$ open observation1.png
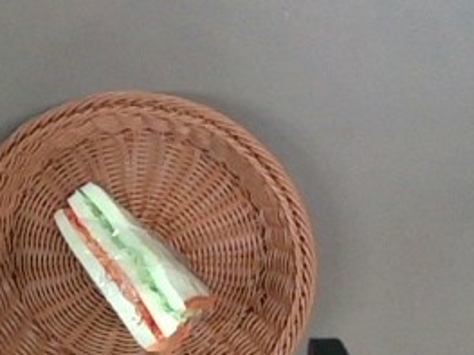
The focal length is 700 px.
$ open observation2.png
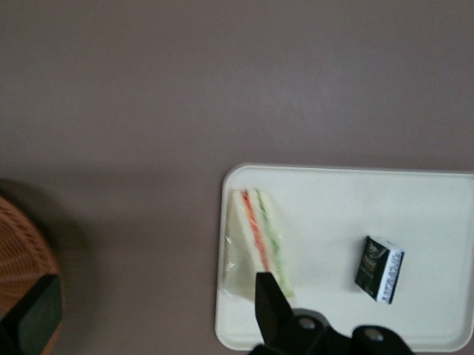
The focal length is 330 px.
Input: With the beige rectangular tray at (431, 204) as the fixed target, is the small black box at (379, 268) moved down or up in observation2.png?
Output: up
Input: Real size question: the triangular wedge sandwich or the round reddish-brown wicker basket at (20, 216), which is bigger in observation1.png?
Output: the round reddish-brown wicker basket
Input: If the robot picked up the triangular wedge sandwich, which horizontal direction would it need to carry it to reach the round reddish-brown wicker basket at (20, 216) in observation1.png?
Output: left
